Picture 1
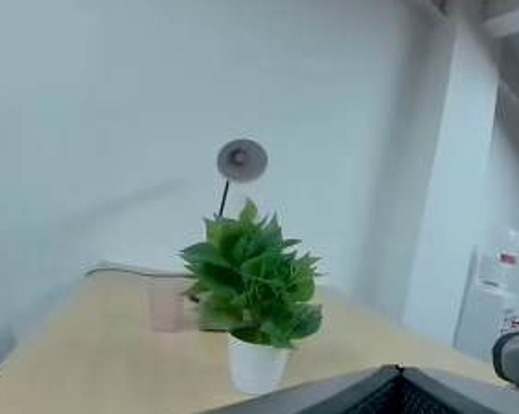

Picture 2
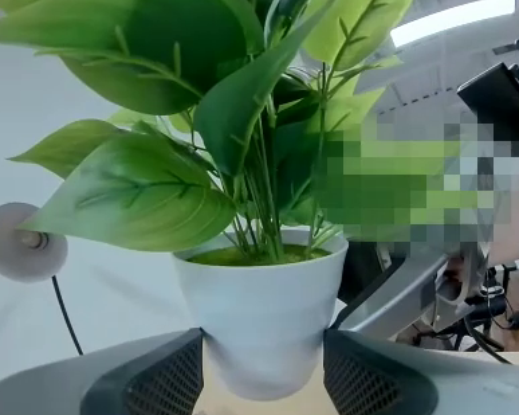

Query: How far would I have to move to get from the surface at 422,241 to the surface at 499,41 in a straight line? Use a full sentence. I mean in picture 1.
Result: The surface at 499,41 lies at a distance from the surface at 422,241 of about 158 centimeters.
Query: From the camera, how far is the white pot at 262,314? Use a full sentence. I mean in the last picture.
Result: The depth of the white pot at 262,314 is 7 centimeters.
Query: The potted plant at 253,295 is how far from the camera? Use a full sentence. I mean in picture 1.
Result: The distance between the camera and the potted plant at 253,295 comes out to 38 centimeters.
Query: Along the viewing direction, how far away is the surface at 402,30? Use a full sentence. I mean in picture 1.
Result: The image puts the surface at 402,30 at a depth of 135 centimeters.
